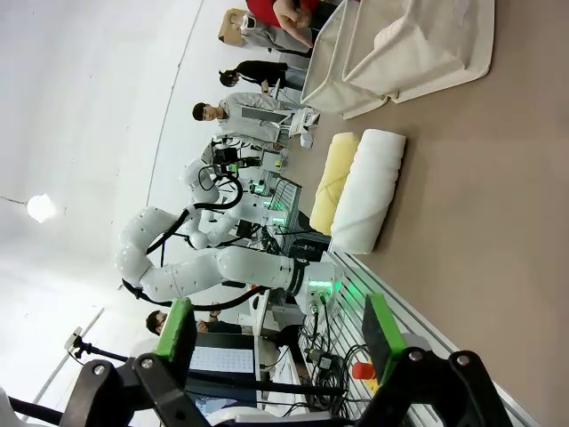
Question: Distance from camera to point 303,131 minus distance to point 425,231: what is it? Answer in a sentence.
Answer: Relative to the camera, point 303,131 is deeper than point 425,231 by 184 cm.

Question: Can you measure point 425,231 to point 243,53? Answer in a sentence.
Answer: The 3D distance between point 425,231 and point 243,53 comes to 553 cm.

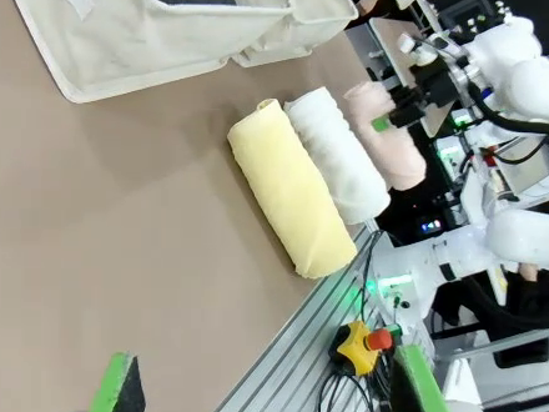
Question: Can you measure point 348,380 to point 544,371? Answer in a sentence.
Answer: The 3D distance between point 348,380 and point 544,371 comes to 239 cm.

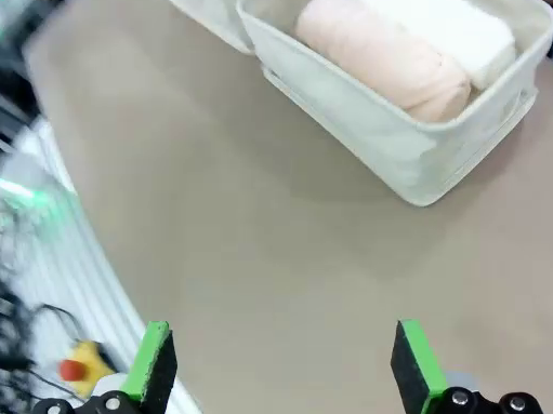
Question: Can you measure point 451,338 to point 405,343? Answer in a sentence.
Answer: The 3D distance between point 451,338 and point 405,343 comes to 26 cm.

